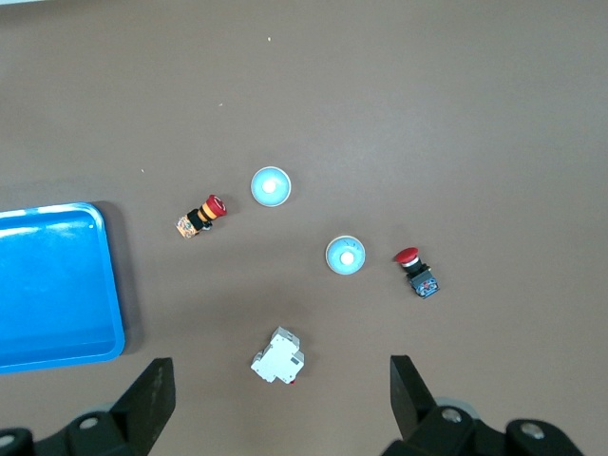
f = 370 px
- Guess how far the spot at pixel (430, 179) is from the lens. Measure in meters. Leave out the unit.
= 0.59
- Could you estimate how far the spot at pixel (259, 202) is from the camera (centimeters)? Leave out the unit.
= 58
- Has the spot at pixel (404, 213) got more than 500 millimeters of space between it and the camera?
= yep
